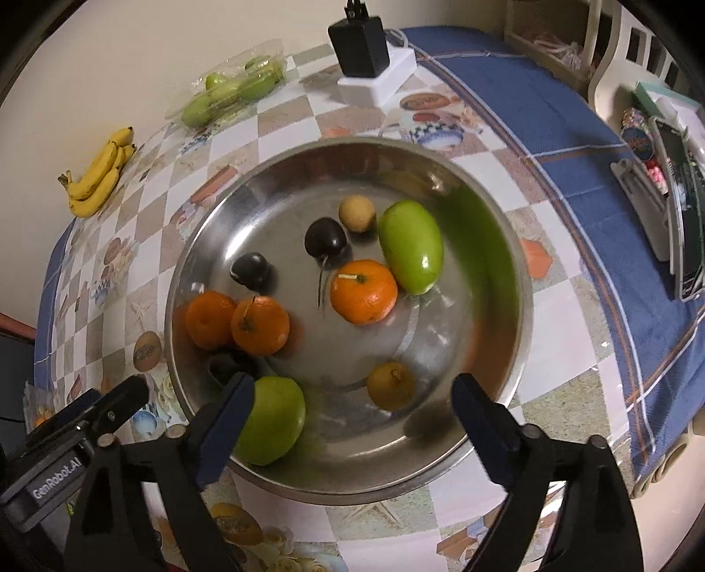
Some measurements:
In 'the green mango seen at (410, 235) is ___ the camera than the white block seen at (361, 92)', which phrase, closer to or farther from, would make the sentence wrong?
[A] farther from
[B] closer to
A
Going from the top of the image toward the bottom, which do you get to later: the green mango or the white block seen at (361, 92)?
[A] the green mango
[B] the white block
A
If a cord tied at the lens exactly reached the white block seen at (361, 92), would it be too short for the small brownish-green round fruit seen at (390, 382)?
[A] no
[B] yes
A
